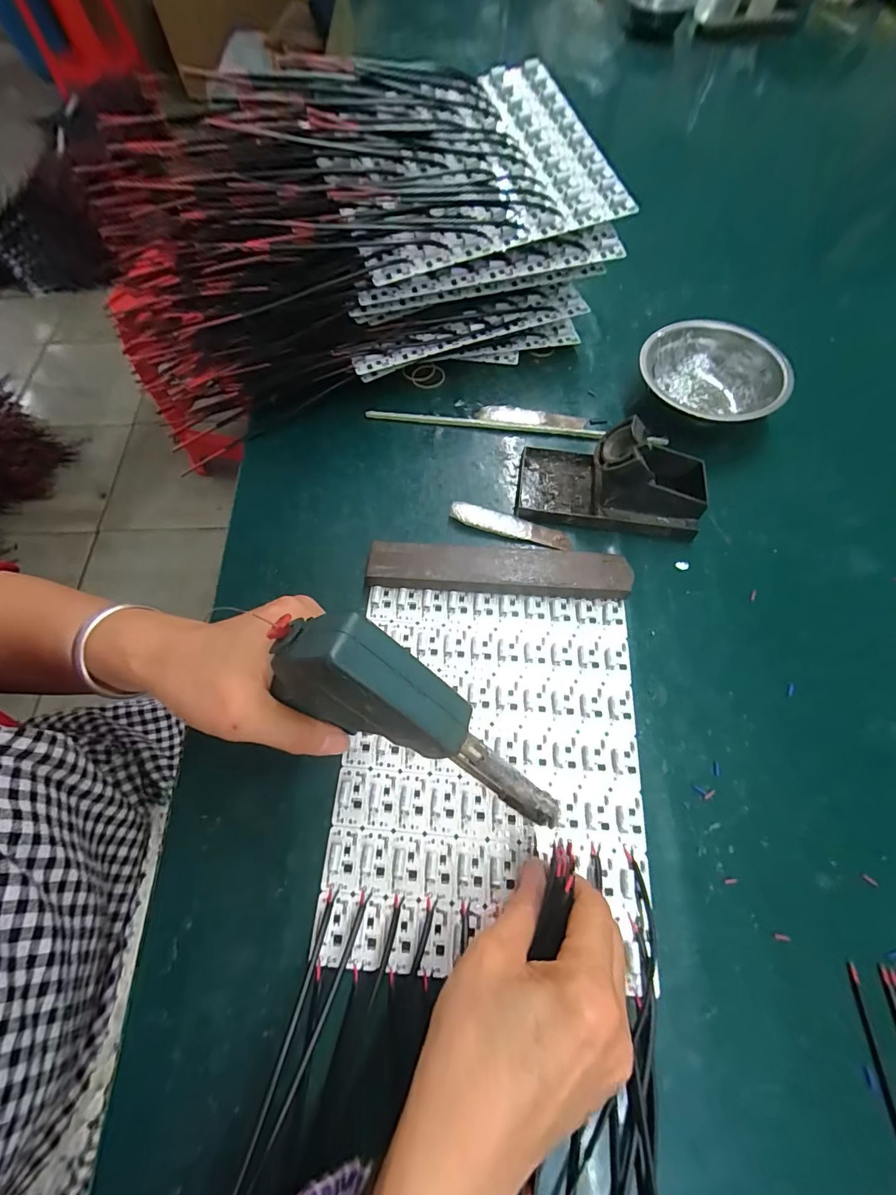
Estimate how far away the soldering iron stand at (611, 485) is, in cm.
34.6
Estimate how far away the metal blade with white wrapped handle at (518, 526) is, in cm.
35.6
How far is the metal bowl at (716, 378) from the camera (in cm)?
40.5
